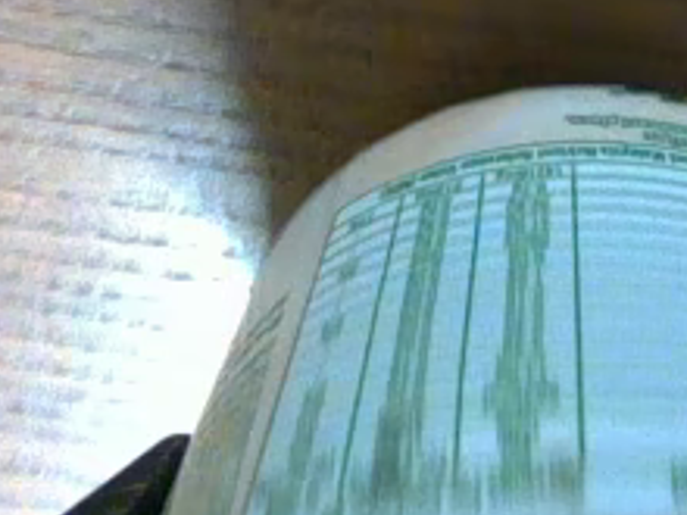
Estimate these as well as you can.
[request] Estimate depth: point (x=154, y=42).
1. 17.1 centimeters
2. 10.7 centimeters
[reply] 2
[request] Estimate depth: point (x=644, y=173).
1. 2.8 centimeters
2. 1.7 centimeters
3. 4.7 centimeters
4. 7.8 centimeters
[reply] 4
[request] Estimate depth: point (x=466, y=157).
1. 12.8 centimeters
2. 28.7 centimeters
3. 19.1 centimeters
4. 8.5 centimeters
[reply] 4
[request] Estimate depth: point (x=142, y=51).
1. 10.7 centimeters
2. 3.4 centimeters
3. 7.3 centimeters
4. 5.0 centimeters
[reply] 1
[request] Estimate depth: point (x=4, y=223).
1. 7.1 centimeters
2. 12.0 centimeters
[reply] 2
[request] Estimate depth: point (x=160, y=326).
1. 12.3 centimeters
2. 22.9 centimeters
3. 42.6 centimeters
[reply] 1
